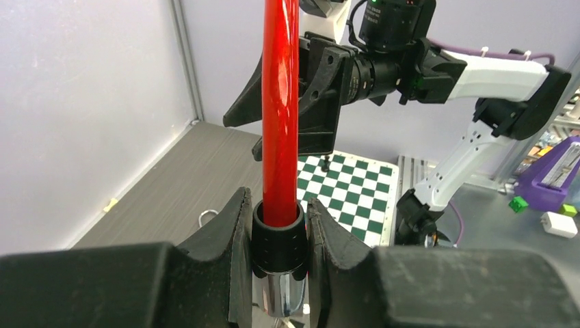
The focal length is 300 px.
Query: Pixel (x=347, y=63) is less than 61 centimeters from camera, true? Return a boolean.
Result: true
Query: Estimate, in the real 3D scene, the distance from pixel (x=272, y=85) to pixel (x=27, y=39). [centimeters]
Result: 66.8
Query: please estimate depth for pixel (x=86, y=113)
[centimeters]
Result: 68.4
